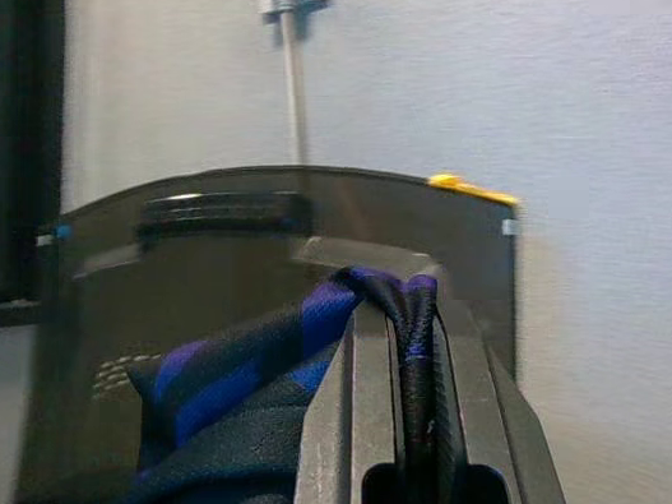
What's the camera depth reading for the point at (366, 74)? In millimeters, please. Answer in JSON.

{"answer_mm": 497}

Work out how far the point at (474, 503) is from the camera's viewpoint. In millimeters, please. Answer in JSON.

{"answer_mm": 69}

what is distance between the point at (474, 503) and the point at (482, 485)
In millimeters, please. Answer in JSON.

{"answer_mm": 3}

how far away is the point at (212, 377) from the camera in this shot
In millimeters, please. Answer in JSON.

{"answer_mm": 114}

More than 300 millimeters between the camera and the point at (355, 4)? Answer in JSON.

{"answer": true}

